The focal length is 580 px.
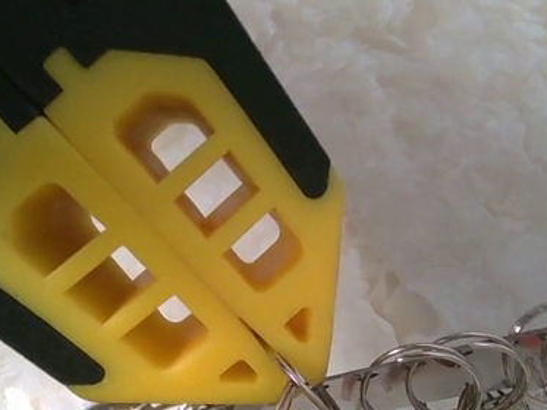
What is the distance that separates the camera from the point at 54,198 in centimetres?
7.6

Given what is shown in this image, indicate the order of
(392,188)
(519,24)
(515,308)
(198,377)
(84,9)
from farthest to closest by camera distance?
1. (519,24)
2. (392,188)
3. (515,308)
4. (198,377)
5. (84,9)

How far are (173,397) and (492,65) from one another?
0.346 meters

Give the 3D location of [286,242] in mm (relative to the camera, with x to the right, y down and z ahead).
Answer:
(2, 6, 89)

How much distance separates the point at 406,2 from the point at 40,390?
34.1 centimetres

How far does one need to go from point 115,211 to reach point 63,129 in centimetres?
1.2

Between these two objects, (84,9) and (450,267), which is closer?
(84,9)

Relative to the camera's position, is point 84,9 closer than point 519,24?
Yes

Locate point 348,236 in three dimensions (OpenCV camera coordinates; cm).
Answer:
(4.0, 1.7, 31.4)

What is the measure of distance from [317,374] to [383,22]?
13.80 inches

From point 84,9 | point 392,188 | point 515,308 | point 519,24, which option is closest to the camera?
point 84,9

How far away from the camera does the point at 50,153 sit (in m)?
0.070

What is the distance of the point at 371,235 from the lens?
313 mm

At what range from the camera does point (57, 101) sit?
2.69 inches

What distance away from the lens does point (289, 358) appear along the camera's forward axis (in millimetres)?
92

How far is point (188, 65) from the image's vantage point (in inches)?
2.83

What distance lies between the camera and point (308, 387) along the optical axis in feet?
0.315

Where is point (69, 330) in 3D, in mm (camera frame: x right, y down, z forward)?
(-28, 17, 77)

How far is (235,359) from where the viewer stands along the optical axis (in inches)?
3.49

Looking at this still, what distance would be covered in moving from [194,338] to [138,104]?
0.037 metres

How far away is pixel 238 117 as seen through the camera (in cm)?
7.6

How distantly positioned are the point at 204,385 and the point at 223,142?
3.8 centimetres

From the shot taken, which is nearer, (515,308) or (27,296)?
(27,296)
